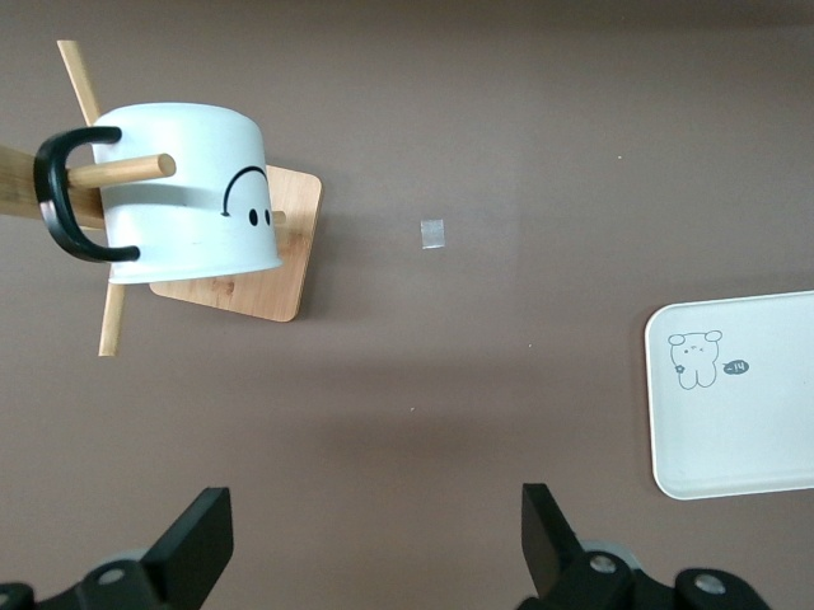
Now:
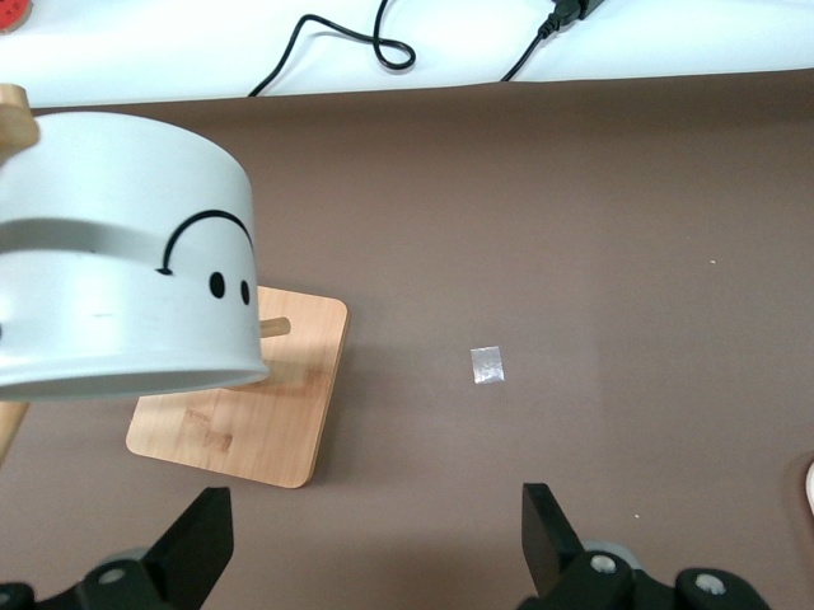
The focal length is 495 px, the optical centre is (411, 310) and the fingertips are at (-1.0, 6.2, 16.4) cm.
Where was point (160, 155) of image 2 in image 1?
[214, 136]
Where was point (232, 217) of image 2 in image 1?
[256, 169]
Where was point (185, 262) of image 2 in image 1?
[235, 206]
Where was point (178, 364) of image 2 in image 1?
[239, 268]
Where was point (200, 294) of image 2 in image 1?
[245, 225]
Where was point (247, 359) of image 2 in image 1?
[273, 260]
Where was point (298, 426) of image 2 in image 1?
[285, 277]
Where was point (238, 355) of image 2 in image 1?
[269, 259]
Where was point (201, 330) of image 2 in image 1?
[248, 247]
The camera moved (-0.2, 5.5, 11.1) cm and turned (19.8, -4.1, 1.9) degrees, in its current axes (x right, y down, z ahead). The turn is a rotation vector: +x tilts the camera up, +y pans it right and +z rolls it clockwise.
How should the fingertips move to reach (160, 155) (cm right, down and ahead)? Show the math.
Match in image 1: (214, 136)
Lens distortion: small
Corrected for the turn = (214, 136) rotated by (-19.8, 4.1, -1.9) degrees = (261, 321)
Parallax in y = 321 - 155 = 166 px
Pixels from centre = 321 - 310 = 11 px
Depth = (focal length * move down - pixels from centre * move ahead) / parallax = (495 * 5.5 - 11 * 11.1) / 166 = (2722.5 - 122.1) / 166 = 2600.4 / 166 = 15.7 cm
Right of the camera = (x - centre x) * depth / focal length = (160 - 411) * 15.7 / 495 = -8.0 cm
Down from the camera = (y - centre y) * depth / focal length = (155 - 310) * 15.7 / 495 = -4.9 cm
From the fingertips = (right, down, depth) - fingertips = (-8.0, -4.9, 15.7) - (-1.0, 6.2, 16.4) = (-7.0, -11.1, -0.7) cm
If I closed now, would that point be between the fingertips? no
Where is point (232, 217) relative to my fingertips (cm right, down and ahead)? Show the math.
Match in image 1: (256, 169)
Lens distortion: small
Corrected for the turn = (256, 169) rotated by (-19.8, 4.1, -1.9) degrees = (297, 349)
Parallax in y = 349 - 217 = 132 px
Pixels from centre = 349 - 310 = 39 px
Depth = (focal length * move down - pixels from centre * move ahead) / parallax = (495 * 5.5 - 39 * 11.1) / 132 = (2722.5 - 432.9) / 132 = 2289.6 / 132 = 17.3 cm
Right of the camera = (x - centre x) * depth / focal length = (232 - 411) * 17.3 / 495 = -6.3 cm
Down from the camera = (y - centre y) * depth / focal length = (217 - 310) * 17.3 / 495 = -3.3 cm
From the fingertips = (right, down, depth) - fingertips = (-6.3, -3.3, 17.3) - (-1.0, 6.2, 16.4) = (-5.3, -9.5, 0.9) cm
If I closed now, would that point be between the fingertips? no
